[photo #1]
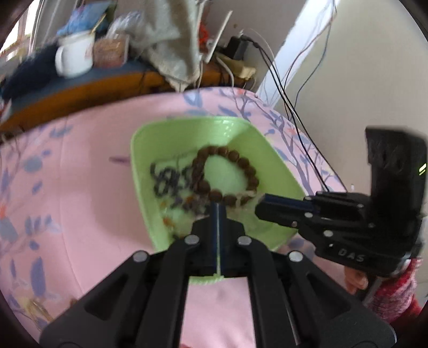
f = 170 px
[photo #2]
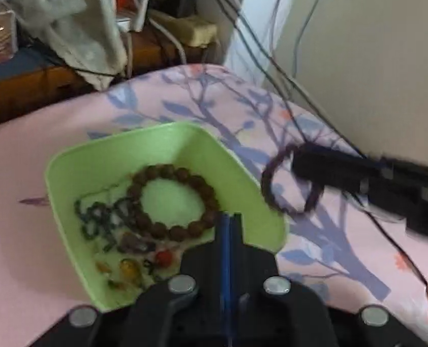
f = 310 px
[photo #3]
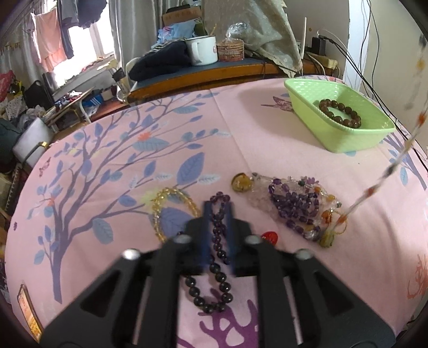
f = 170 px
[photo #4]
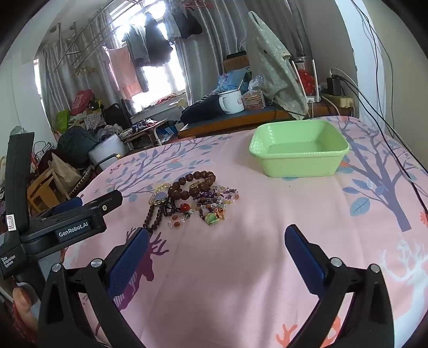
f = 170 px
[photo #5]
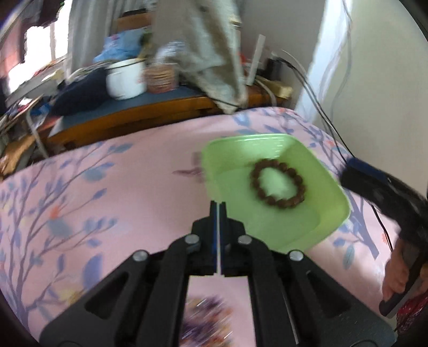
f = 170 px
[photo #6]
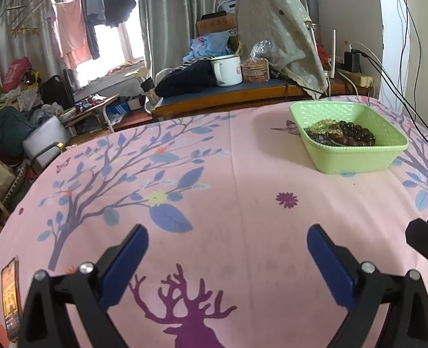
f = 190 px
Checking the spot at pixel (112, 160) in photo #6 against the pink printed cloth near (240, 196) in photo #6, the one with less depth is the pink printed cloth near (240, 196) in photo #6.
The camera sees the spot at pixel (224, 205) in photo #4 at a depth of 25 centimetres.
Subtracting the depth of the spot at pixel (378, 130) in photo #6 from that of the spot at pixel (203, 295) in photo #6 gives -9 centimetres.
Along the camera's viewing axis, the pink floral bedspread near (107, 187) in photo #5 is 21 centimetres out.
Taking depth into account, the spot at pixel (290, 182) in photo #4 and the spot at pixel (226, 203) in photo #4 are 11 centimetres apart.
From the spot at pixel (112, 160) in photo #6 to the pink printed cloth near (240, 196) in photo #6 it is 30 centimetres.
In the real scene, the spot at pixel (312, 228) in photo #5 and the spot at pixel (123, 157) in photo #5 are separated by 32 centimetres, point to point.
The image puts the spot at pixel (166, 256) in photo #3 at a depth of 6 centimetres.
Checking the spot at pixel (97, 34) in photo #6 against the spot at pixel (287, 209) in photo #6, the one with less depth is the spot at pixel (287, 209) in photo #6.
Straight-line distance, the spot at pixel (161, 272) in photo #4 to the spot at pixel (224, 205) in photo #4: 14 centimetres.
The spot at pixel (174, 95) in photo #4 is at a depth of 180 centimetres.
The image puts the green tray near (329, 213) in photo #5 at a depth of 19 centimetres.
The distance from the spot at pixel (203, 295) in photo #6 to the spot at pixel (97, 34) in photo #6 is 212 centimetres.
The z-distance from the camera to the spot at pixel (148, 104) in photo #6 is 151 centimetres.
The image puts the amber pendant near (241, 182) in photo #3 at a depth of 17 centimetres.
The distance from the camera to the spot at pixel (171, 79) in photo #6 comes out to 51 centimetres.
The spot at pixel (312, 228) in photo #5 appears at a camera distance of 19 centimetres.
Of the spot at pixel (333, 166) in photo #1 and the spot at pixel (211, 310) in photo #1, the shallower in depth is the spot at pixel (211, 310) in photo #1.
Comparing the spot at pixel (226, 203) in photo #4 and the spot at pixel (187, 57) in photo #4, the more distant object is the spot at pixel (187, 57) in photo #4.
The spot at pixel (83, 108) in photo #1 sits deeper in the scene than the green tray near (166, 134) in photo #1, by 4 centimetres.
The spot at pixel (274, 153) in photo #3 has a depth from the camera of 20 centimetres.
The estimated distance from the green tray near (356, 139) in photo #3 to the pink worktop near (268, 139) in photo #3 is 12 centimetres.
